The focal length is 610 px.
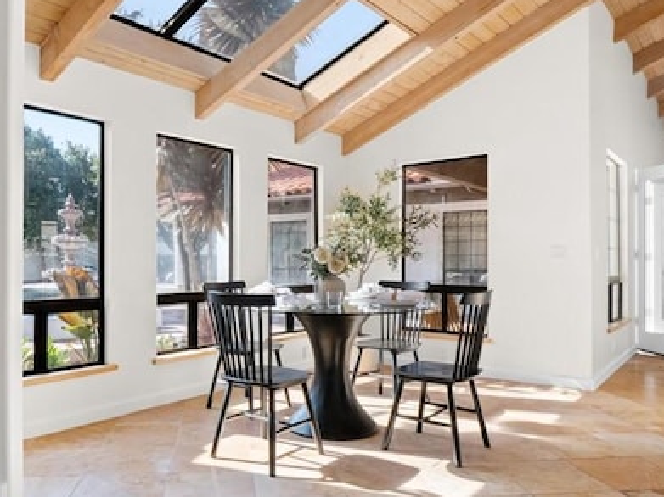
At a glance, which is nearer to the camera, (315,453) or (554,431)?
(315,453)

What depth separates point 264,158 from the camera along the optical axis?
5361mm

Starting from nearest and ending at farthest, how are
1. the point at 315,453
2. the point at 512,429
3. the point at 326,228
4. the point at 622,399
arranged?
the point at 315,453
the point at 512,429
the point at 622,399
the point at 326,228

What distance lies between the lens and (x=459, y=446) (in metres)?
3.28

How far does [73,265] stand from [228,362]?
128cm

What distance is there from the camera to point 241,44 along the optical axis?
174 inches

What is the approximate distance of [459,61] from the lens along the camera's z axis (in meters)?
5.64

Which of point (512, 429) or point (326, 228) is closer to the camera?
point (512, 429)

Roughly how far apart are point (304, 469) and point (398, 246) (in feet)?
5.50

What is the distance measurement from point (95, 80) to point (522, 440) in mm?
3464

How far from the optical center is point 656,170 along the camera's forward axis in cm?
703

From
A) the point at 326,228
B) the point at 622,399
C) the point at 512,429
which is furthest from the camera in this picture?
the point at 326,228

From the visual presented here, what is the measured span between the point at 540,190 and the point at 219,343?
3.35 m

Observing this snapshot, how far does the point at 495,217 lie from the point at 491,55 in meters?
1.41

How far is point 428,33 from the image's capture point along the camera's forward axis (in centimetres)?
491

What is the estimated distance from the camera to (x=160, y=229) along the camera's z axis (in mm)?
4412

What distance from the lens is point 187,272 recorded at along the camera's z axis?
466 centimetres

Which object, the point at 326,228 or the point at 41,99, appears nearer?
the point at 41,99

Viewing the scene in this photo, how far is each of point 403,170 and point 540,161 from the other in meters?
1.29

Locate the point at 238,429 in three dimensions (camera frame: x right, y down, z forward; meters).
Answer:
(-0.59, 1.13, 3.75)

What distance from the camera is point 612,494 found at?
297 cm

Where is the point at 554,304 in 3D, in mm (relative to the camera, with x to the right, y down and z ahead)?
(1845, 472, 5430)

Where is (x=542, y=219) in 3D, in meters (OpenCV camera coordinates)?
(1.76, -0.25, 5.48)
